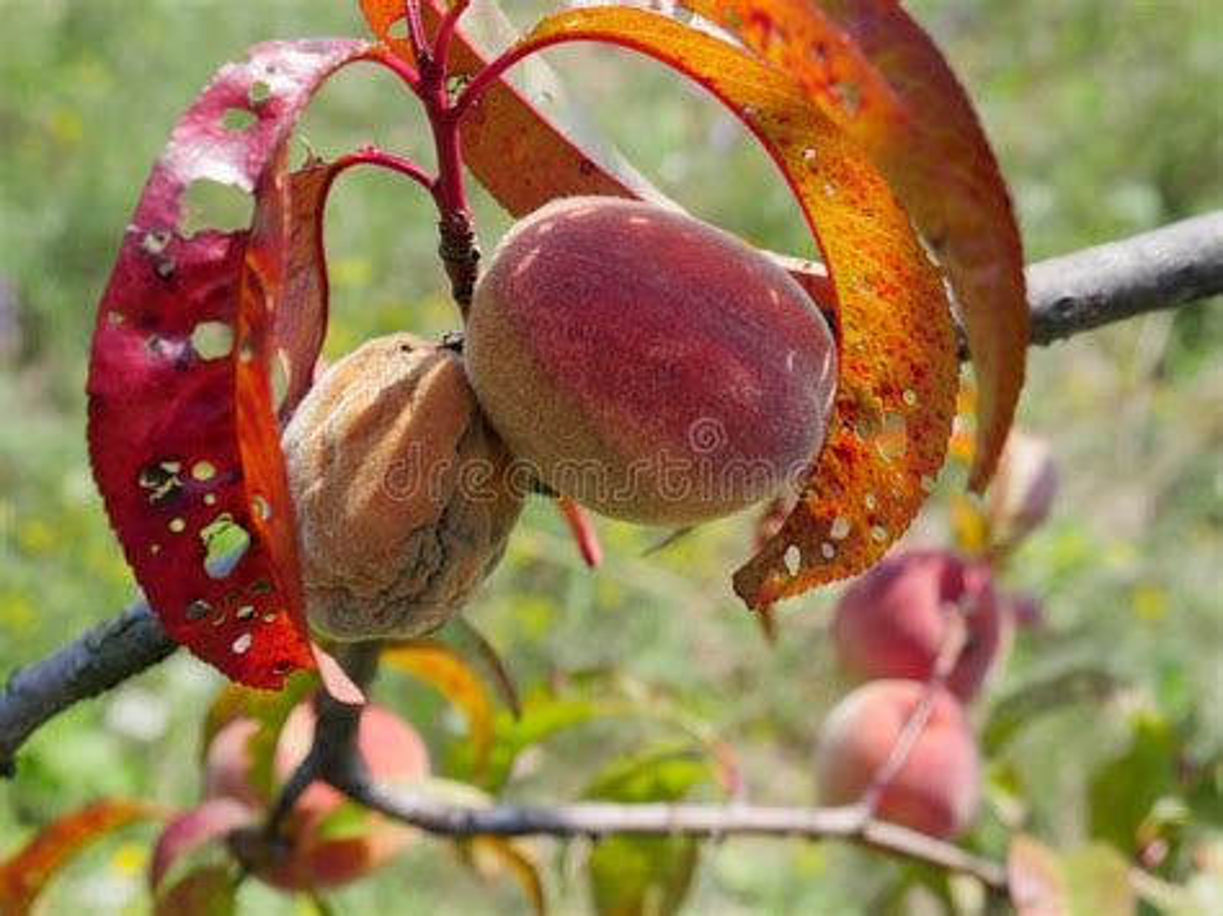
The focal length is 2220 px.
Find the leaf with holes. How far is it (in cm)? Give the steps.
Position in the image: (212, 370)
Edge pixels: (202, 654), (228, 65)
Span in pixels = sqrt((228 - 202)^2 + (654 - 65)^2) = 590 px
Actual span ≈ 7.7 cm
Depth = focal length * actual span / span in pixels = 2220 * 7.7 / 590 = 29.0 cm
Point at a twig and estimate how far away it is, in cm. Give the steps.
Position in the image: (674, 826)
Edge pixels: (339, 785), (1004, 873)
Span in pixels = sqrt((1004 - 339)^2 + (873 - 785)^2) = 671 px
Actual span ≈ 14.1 cm
Depth = focal length * actual span / span in pixels = 2220 * 14.1 / 671 = 46.6 cm
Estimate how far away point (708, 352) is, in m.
0.319
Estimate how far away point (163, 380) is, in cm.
28.7
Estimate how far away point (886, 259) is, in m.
0.321
